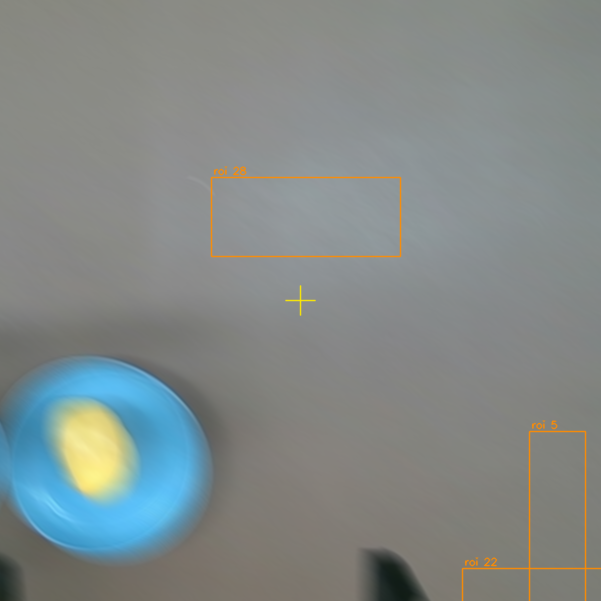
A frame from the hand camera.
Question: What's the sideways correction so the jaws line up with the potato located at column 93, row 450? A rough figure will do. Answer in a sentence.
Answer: That's 11 centimeters left.

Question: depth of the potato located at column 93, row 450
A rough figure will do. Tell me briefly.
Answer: Around 55 centimeters.

